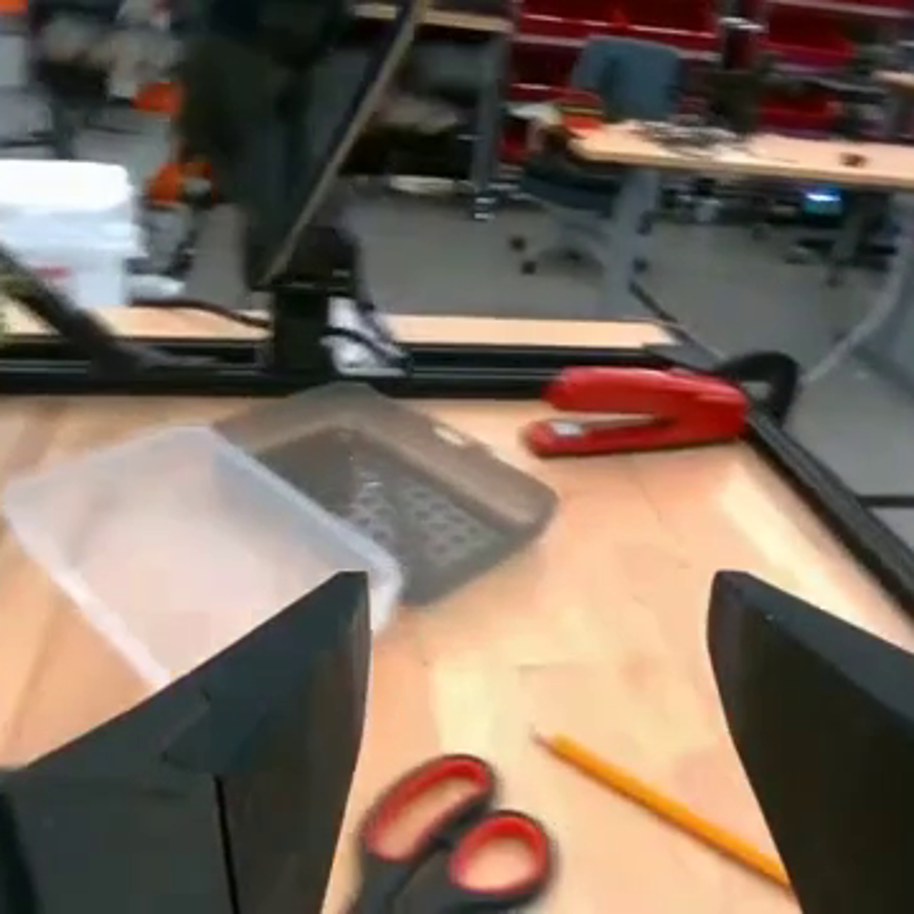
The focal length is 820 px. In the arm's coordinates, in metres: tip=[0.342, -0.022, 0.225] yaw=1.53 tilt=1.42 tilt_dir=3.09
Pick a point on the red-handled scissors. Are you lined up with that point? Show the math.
Red-handled scissors: at (473, 834)
Spot straight below the gripper: below the picture
Error right in the picture ≈ 0.015 m
Error up in the picture ≈ 0.134 m
Picture right, in the arm's axes = (cos(yaw), sin(yaw)) = (cos(1.53), sin(1.53)) = (0.041, 0.999)
Picture up, in the arm's axes = (-sin(yaw), cos(yaw)) = (-0.999, 0.041)
Move = error right × picture right + error up × picture up = 0.015 × (0.041, 0.999) + 0.134 × (-0.999, 0.041) = (-0.133, 0.020) m
Goal = tip + move = (0.342, -0.022) + (-0.133, 0.020) = (0.209, -0.002) m
Length of the move = √((-0.133)² + 0.020²) = 0.134 m
Lined up (within 0.02 m)? 0.134 ≥ 0.02, so no
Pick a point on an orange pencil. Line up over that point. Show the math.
Orange pencil: at (620, 783)
Spot straight below the gripper: below the picture
Error right in the picture ≈ 0.082 m
Error up in the picture ≈ 0.166 m
Picture right, in the arm's axes = (cos(yaw), sin(yaw)) = (cos(1.53), sin(1.53)) = (0.041, 0.999)
Picture up, in the arm's axes = (-sin(yaw), cos(yaw)) = (-0.999, 0.041)
Move = error right × picture right + error up × picture up = 0.082 × (0.041, 0.999) + 0.166 × (-0.999, 0.041) = (-0.162, 0.089) m
Goal = tip + move = (0.342, -0.022) + (-0.162, 0.089) = (0.180, 0.067) m
Length of the move = √((-0.162)² + 0.089²) = 0.185 m
Lined up before the move (within 0.02 m)? 0.185 ≥ 0.02, so no
